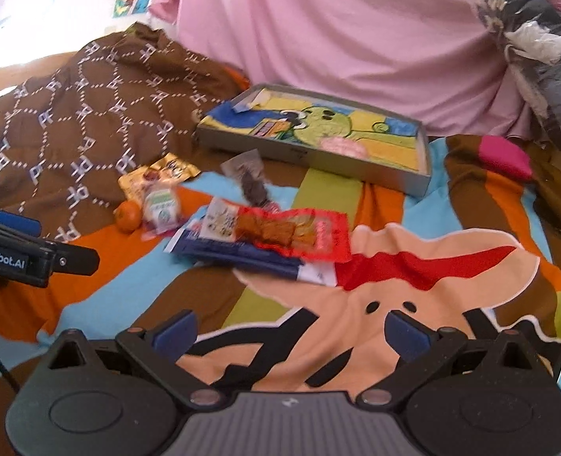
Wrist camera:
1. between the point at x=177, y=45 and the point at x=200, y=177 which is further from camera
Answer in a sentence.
Of the two, the point at x=177, y=45 and the point at x=200, y=177, the farther is the point at x=177, y=45.
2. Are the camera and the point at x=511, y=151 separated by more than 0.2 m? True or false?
true
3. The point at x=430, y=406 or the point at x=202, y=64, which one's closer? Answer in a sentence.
Looking at the point at x=202, y=64 and the point at x=430, y=406, what sits nearer the lens is the point at x=430, y=406.
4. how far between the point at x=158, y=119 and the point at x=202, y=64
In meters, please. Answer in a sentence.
The real-world distance between the point at x=158, y=119 and the point at x=202, y=64 is approximately 0.183 m.
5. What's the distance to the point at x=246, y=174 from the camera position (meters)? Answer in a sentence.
The point at x=246, y=174 lies at roughly 0.379 m from the camera.
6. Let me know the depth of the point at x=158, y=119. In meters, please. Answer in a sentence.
The point at x=158, y=119 lies at roughly 0.424 m from the camera.
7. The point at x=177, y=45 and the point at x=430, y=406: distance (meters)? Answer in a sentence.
The point at x=177, y=45 and the point at x=430, y=406 sit about 0.658 m from each other.
